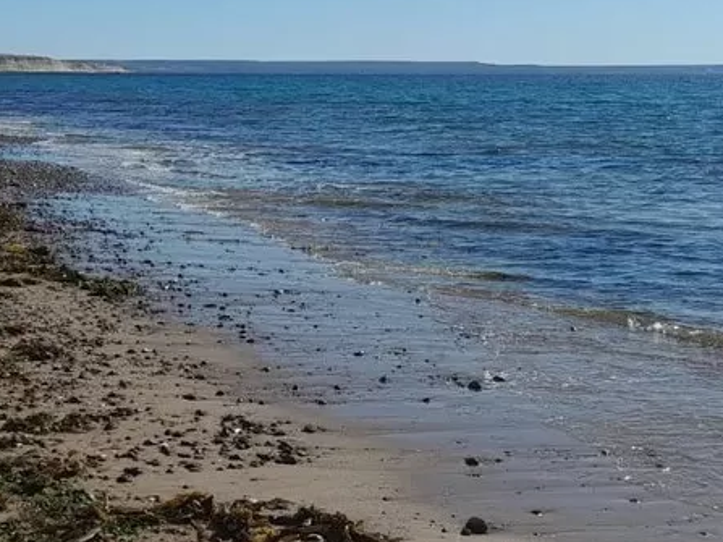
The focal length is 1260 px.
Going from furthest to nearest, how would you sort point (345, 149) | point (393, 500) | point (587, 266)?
point (345, 149) > point (587, 266) > point (393, 500)

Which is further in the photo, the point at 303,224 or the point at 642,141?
the point at 642,141

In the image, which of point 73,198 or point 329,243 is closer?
point 329,243

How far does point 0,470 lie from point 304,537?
191cm

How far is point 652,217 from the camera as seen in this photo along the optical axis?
2111cm

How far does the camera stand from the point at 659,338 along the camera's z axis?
1143cm

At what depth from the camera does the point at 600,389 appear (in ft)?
31.1

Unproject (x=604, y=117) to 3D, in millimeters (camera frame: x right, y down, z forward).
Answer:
(12943, -8185, 66327)

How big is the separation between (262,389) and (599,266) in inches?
300

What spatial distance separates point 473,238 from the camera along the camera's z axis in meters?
18.8

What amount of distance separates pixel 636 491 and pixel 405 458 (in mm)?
1421

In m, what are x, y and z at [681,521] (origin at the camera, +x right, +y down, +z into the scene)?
(1.69, 1.32, 6.58)

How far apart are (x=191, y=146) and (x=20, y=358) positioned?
31.0 metres

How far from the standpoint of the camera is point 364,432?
8250 millimetres

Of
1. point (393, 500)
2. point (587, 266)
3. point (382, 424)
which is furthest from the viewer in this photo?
point (587, 266)

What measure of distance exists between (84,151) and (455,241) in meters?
19.8

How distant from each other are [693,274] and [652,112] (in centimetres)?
5950

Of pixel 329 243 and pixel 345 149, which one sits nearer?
pixel 329 243

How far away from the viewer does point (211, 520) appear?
20.8 feet

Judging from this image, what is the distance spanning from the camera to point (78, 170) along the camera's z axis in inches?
1117

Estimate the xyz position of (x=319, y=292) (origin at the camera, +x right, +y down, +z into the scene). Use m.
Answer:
(-0.43, 0.22, 13.70)

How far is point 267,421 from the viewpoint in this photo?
841cm

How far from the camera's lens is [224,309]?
1242 cm
